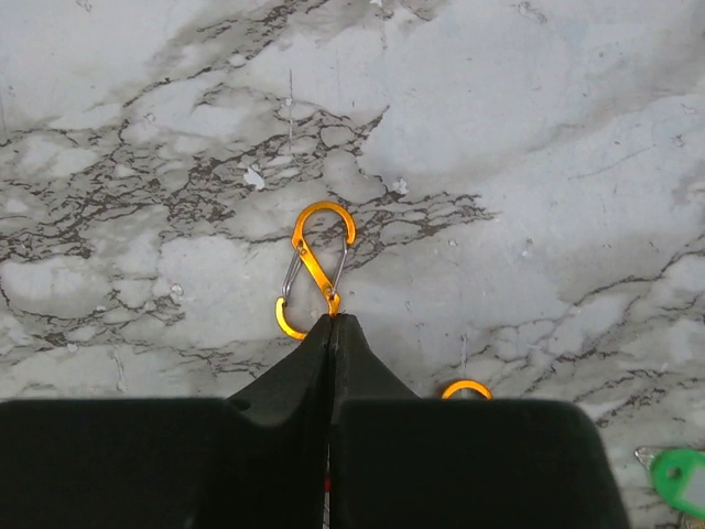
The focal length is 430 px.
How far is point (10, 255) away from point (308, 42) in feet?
0.452

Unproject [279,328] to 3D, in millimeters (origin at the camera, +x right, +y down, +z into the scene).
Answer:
(-29, 22, 160)

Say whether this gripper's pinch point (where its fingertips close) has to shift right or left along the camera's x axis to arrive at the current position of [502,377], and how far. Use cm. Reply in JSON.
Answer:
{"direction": "right", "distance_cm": 6.2}

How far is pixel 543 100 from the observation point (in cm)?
16.8

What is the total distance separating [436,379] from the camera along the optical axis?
161 mm

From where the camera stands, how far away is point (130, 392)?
6.19 inches

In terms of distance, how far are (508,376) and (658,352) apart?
0.195 ft

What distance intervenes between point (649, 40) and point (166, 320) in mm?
217

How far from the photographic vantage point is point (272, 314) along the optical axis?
0.160 metres

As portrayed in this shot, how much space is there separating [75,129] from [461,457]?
7.31 inches

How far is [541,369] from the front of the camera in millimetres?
162

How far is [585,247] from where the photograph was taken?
16.5 cm

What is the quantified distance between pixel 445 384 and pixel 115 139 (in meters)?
0.155

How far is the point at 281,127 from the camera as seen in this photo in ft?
0.538

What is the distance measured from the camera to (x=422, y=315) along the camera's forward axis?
0.531ft

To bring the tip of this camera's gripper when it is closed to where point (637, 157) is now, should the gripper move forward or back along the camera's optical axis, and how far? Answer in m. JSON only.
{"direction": "forward", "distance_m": 0.019}

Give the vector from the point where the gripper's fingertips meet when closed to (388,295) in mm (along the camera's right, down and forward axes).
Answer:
(19, -9, 13)

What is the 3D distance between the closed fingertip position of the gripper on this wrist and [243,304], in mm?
37

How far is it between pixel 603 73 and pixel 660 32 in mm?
29

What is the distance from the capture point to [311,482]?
0.067 meters

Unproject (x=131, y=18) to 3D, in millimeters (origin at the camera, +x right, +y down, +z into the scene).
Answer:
(-87, -97, 165)

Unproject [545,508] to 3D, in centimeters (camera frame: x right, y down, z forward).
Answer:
(1.3, 1.6, 2.9)
